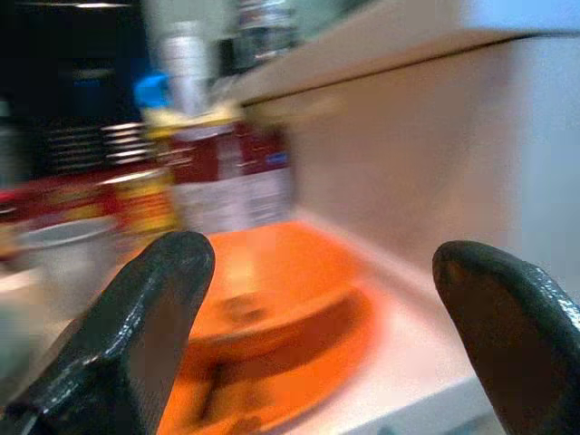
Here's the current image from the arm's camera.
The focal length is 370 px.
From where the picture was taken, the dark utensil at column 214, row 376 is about 24.6 cm away.
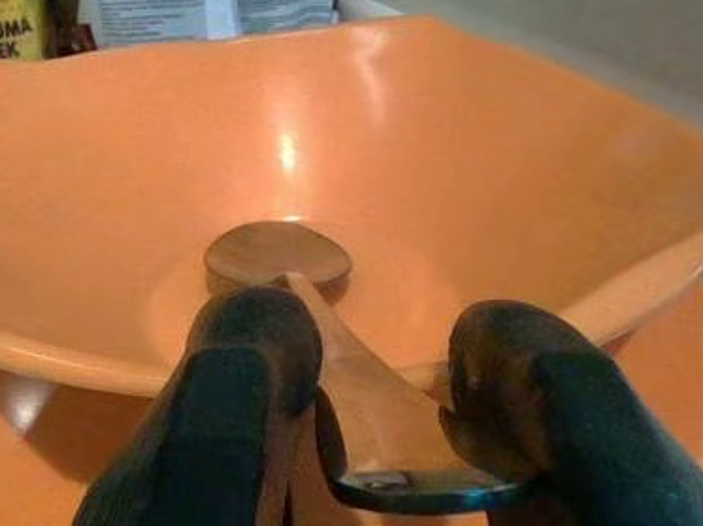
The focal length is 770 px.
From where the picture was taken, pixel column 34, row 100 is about 22.2 cm away.
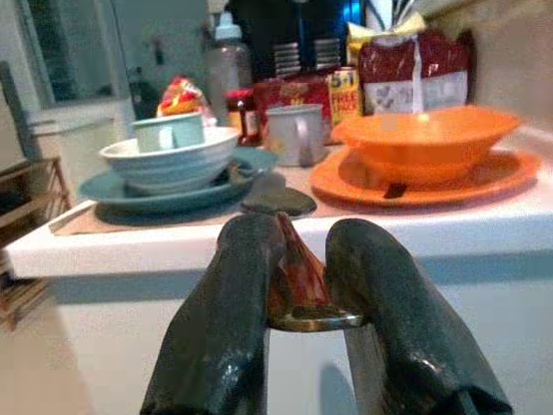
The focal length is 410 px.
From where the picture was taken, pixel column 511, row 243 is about 33.0 cm away.
